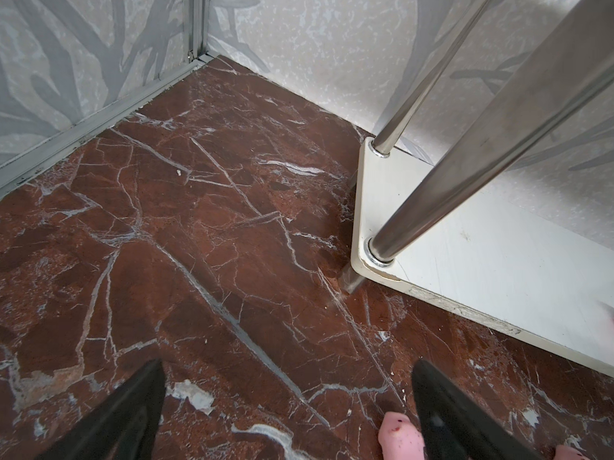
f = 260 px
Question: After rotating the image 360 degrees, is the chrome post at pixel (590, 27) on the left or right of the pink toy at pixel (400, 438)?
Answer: Right.

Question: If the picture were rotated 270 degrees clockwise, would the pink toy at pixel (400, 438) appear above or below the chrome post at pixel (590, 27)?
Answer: Below.

